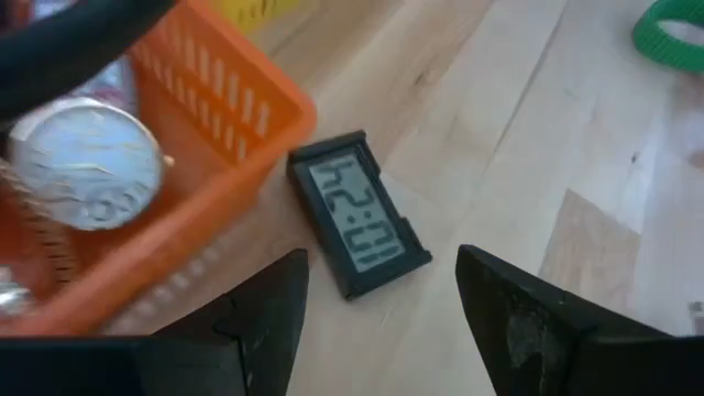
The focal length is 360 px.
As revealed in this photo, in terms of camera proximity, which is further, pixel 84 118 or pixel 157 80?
pixel 157 80

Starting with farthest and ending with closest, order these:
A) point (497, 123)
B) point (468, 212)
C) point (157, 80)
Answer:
1. point (497, 123)
2. point (468, 212)
3. point (157, 80)

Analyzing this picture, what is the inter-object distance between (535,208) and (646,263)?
6.7cm

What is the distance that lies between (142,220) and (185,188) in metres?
0.019

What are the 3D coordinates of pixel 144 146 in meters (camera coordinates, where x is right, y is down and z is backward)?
(-0.068, -0.018, -0.115)

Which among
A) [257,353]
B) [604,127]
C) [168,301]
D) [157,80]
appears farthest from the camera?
[604,127]

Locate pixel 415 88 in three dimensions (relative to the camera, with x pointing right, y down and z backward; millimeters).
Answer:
(33, -61, -191)

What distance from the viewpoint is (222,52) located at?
0.350 feet

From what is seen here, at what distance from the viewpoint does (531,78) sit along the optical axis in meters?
0.218

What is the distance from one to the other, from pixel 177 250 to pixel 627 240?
0.213 metres

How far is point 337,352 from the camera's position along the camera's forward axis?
0.131 metres

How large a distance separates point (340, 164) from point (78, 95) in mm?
91

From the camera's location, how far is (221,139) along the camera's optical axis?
0.138 m

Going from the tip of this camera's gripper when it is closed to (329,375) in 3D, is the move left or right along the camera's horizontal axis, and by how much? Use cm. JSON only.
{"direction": "left", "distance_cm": 1.9}

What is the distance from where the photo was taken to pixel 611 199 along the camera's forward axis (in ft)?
0.639

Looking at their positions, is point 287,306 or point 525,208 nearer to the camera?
point 287,306

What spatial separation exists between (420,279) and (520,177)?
8.2cm

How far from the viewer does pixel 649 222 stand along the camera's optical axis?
0.640 ft

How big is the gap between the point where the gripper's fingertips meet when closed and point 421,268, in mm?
47

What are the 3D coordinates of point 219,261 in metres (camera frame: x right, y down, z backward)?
(-0.051, 0.022, -0.133)

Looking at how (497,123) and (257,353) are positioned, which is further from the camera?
(497,123)

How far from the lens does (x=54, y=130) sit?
10.7 cm

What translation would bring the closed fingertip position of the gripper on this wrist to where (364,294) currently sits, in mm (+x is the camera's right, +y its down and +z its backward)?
(-6, 16, -24)

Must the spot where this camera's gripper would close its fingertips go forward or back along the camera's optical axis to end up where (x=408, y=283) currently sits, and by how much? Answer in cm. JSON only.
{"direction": "forward", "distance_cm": 3.8}

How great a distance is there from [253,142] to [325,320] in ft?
0.231

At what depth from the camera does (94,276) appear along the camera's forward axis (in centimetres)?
7.4

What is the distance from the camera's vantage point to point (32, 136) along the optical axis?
10.4 centimetres
